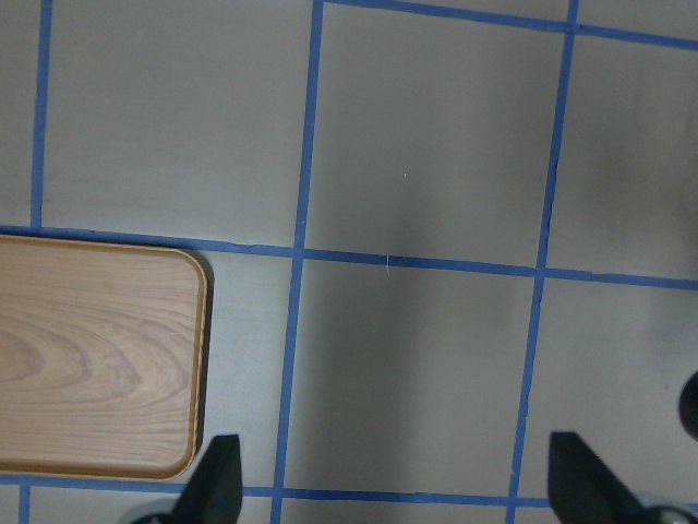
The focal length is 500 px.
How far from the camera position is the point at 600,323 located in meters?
0.515

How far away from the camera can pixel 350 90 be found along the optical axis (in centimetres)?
47.9

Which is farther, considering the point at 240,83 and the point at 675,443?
the point at 675,443

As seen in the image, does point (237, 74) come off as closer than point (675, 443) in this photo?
Yes

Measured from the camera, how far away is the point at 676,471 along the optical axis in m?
0.535

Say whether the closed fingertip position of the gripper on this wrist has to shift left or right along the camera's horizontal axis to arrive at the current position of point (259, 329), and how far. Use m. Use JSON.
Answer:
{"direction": "left", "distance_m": 0.104}

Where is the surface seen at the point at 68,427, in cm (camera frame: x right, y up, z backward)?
(-27.3, -15.9, -48.0)

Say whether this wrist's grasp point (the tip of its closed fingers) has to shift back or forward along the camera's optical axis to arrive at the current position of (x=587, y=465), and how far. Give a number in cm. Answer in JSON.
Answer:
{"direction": "back", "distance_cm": 3.5}

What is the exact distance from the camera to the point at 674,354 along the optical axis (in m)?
0.524

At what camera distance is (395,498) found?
0.513m

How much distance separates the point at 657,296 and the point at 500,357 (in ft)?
0.575

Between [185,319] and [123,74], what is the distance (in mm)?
233

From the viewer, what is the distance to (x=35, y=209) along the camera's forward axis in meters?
0.464

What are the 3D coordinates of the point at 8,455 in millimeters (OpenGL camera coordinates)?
(-330, -186, -478)

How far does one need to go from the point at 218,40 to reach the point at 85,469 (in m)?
0.426

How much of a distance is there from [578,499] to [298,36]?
450 mm

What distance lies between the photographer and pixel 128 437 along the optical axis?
0.485 m

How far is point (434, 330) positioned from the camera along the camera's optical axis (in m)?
0.502

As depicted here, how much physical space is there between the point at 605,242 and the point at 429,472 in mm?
293

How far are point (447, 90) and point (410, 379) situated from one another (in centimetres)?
28.5

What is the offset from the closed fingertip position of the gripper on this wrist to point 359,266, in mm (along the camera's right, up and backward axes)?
(-7, 53, -331)

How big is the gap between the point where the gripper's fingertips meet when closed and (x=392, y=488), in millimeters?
392

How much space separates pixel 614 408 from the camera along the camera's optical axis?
524 millimetres

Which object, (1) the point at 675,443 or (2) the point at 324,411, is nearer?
(2) the point at 324,411

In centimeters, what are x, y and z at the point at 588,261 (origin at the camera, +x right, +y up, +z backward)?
(23.7, 0.0, -50.9)
